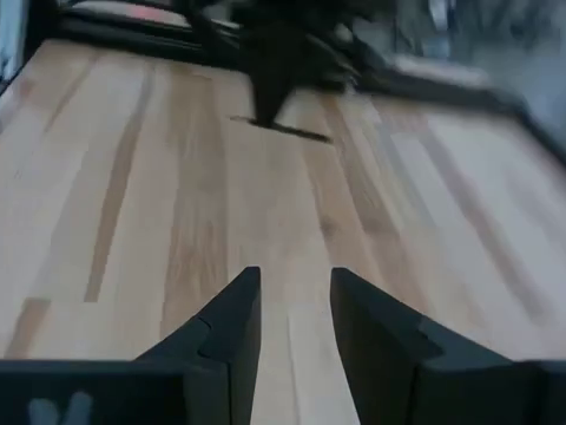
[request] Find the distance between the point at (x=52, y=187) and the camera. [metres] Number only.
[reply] 0.307
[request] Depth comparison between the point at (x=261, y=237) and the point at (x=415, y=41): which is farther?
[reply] point at (x=415, y=41)
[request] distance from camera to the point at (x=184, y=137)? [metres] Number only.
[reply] 0.399
